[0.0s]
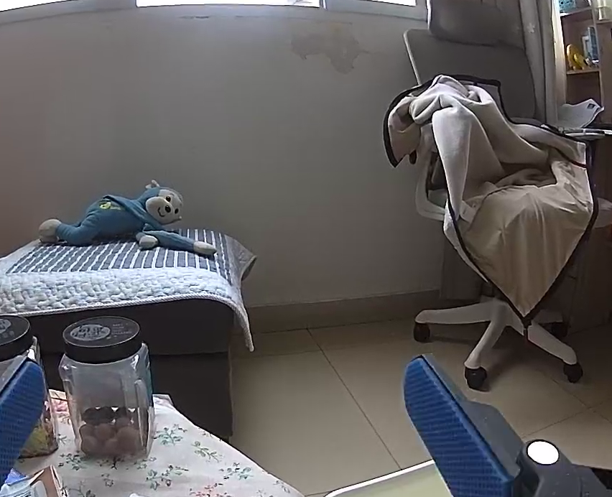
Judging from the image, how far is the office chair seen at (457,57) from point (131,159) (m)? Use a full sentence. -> The distance of the office chair seen at (457,57) from point (131,159) is about 1.10 metres.
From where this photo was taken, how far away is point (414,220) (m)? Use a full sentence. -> The estimated depth of point (414,220) from the camera is 1.55 metres.
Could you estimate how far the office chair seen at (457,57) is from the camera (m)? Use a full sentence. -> From the lens, the office chair seen at (457,57) is about 1.32 metres away.
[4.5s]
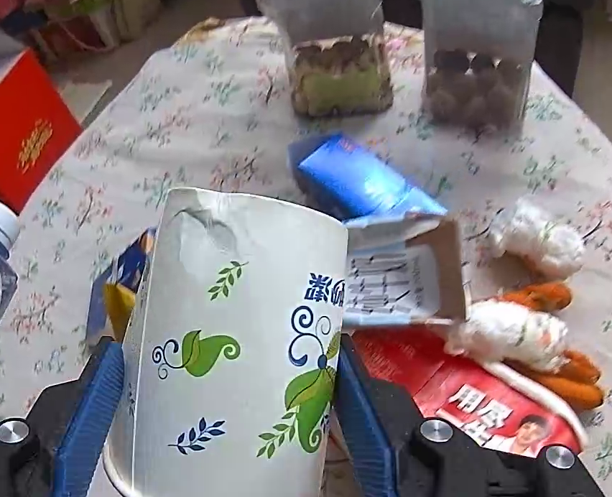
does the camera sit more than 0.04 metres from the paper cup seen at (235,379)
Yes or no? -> Yes
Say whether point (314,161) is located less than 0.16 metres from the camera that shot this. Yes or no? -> No
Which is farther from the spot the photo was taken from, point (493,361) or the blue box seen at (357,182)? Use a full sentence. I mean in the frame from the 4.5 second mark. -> Given point (493,361) and the blue box seen at (357,182), the farther one from the lens is the blue box seen at (357,182).
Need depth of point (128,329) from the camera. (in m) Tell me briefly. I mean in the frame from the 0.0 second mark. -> The image puts point (128,329) at a depth of 0.48 metres.
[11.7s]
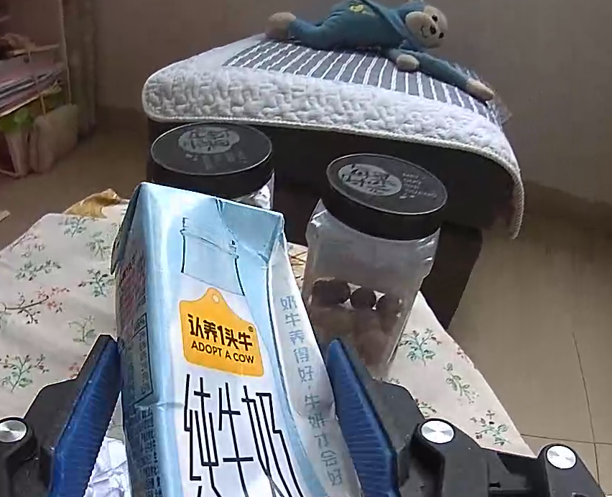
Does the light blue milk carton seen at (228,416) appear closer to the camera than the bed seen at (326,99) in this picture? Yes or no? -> Yes
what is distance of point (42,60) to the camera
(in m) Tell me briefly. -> The range from the camera to point (42,60) is 1.01 metres.
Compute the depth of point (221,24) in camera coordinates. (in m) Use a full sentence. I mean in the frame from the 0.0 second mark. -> Relative to the camera, point (221,24) sits at a depth of 1.22 metres.
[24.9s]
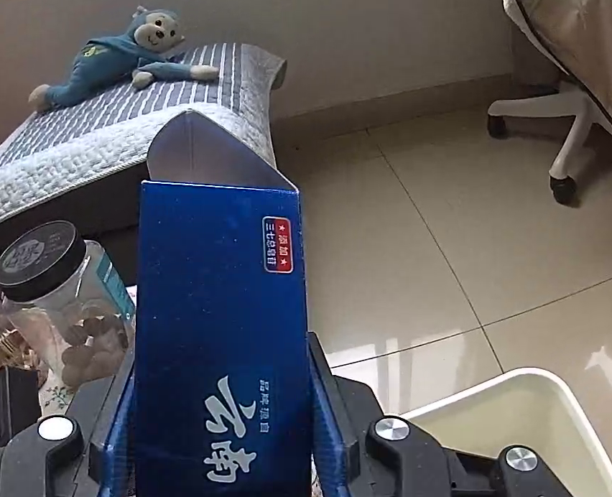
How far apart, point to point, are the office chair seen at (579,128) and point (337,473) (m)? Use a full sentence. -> Measured point to point, the office chair seen at (579,128) and point (337,473) are 1.09 metres apart.
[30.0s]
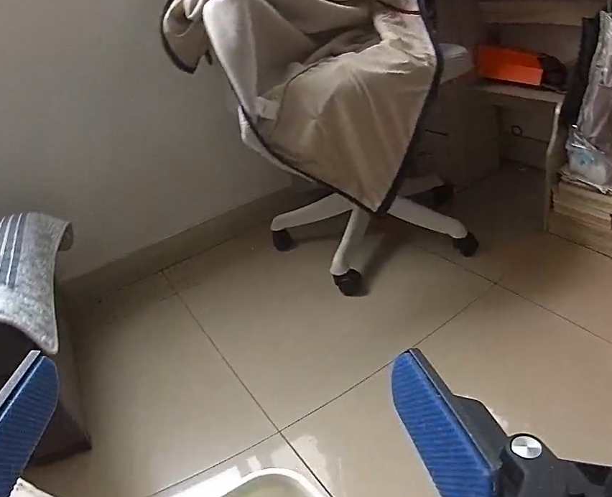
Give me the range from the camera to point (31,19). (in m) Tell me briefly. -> Point (31,19) appears at a camera distance of 0.89 metres.
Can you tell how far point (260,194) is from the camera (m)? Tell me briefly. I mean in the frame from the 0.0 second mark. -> Point (260,194) sits 1.37 metres from the camera.
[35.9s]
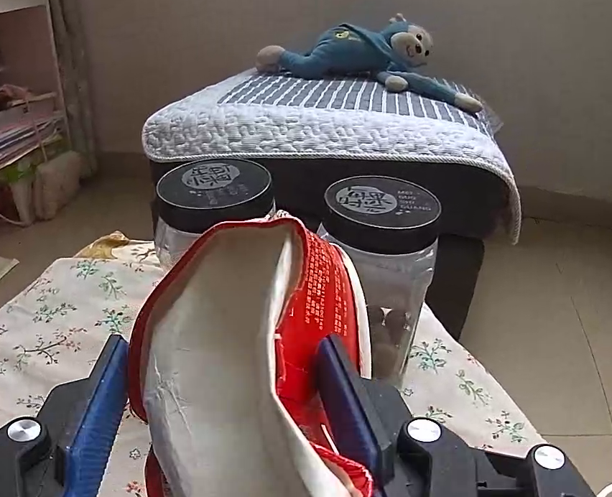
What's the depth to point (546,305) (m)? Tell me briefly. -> The scene depth at point (546,305) is 0.88 metres.
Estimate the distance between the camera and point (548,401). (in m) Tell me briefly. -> From the lens, point (548,401) is about 0.67 metres away.
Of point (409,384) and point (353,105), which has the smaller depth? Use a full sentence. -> Looking at point (409,384) and point (353,105), the camera sits closer to point (409,384).
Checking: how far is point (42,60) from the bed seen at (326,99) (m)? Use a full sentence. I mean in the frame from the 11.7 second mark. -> The actual distance between point (42,60) and the bed seen at (326,99) is close to 0.93 metres.
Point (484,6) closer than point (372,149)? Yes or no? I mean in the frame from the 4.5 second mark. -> Yes
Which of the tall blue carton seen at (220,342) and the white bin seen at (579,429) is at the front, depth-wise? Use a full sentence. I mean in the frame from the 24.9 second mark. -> When the tall blue carton seen at (220,342) and the white bin seen at (579,429) are compared by distance to the camera, the closer is the tall blue carton.
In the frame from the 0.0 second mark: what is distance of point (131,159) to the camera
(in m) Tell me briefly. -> The range from the camera to point (131,159) is 1.24 metres.
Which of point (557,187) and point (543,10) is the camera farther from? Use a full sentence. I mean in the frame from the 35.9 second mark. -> Out of point (557,187) and point (543,10), the one further from the camera is point (557,187).
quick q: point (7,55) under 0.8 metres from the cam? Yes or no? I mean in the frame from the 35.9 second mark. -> No
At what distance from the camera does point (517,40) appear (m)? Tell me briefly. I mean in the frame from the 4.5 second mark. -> The camera is separated from point (517,40) by 0.27 metres.
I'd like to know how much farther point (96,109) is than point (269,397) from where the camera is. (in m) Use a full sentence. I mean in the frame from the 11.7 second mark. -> From the viewpoint, point (96,109) is farther than point (269,397) by approximately 1.19 metres.
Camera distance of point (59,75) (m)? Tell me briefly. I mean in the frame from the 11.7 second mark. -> Point (59,75) lies at roughly 1.08 metres from the camera.
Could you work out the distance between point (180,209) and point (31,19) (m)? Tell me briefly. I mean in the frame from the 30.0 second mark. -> The 3D distance between point (180,209) and point (31,19) comes to 0.72 metres.
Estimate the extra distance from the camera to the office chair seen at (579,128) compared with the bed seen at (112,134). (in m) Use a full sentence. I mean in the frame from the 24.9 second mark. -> Taking the bed seen at (112,134) as the reference, the office chair seen at (579,128) is farther away by 0.28 metres.
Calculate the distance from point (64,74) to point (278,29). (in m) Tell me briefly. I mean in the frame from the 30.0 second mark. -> Point (64,74) and point (278,29) are 0.61 metres apart.
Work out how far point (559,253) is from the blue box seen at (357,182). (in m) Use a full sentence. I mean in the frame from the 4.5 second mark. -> The distance of point (559,253) from the blue box seen at (357,182) is about 0.14 metres.
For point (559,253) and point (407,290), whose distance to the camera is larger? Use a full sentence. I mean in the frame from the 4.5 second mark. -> Comparing how far point (559,253) and point (407,290) are from the camera, the farther is point (559,253).
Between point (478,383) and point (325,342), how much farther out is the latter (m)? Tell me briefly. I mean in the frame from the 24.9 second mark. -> The range offset of point (325,342) beyond point (478,383) is 0.11 metres.
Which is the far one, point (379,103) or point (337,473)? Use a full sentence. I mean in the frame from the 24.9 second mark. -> Between point (379,103) and point (337,473), the more distant from the lens is point (379,103).
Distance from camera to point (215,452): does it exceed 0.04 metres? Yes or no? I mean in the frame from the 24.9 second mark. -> Yes
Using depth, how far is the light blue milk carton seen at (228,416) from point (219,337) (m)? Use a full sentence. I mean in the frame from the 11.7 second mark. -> The distance of the light blue milk carton seen at (228,416) from point (219,337) is about 0.02 metres.
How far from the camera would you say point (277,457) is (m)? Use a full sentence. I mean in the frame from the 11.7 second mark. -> The estimated depth of point (277,457) from the camera is 0.09 metres.
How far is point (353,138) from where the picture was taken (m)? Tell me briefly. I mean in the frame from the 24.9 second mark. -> The camera sees point (353,138) at a depth of 1.24 metres.
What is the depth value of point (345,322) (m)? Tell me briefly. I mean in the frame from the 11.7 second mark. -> Point (345,322) lies at roughly 0.35 metres from the camera.
